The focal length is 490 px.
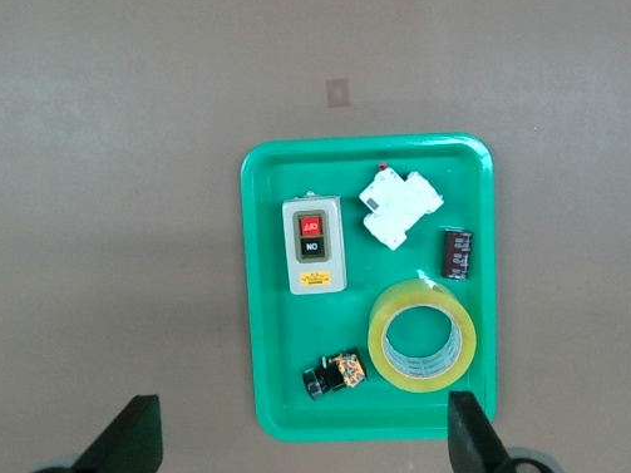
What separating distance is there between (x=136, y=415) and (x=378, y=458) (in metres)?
0.49

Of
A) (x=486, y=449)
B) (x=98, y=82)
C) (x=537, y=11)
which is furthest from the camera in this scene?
(x=98, y=82)

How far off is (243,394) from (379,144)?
322 mm

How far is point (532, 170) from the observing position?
503 mm

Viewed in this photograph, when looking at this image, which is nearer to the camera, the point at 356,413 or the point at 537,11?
the point at 537,11

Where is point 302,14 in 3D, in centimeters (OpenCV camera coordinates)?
(-1.3, -23.4, 50.4)

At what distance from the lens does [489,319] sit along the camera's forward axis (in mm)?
504

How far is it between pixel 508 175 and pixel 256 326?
31.5 centimetres

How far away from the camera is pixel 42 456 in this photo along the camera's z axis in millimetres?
606

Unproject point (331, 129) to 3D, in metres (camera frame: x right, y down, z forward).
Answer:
(0.018, -0.114, 0.518)

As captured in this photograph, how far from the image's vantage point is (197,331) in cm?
56.5

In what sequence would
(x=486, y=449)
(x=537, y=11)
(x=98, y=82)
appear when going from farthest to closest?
1. (x=98, y=82)
2. (x=537, y=11)
3. (x=486, y=449)

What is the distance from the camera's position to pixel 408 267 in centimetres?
53.0

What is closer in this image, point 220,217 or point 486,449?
point 486,449

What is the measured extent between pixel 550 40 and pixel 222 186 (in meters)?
0.38

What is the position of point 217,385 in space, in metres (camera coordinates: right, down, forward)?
(-0.112, 0.172, 0.572)

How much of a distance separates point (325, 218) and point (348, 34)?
0.20m

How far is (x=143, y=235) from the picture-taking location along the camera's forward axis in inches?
21.84

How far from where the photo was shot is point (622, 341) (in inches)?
20.46

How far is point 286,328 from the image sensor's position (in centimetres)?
55.3

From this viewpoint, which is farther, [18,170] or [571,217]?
[18,170]

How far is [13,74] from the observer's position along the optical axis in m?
0.54

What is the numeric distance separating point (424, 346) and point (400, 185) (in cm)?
18.6
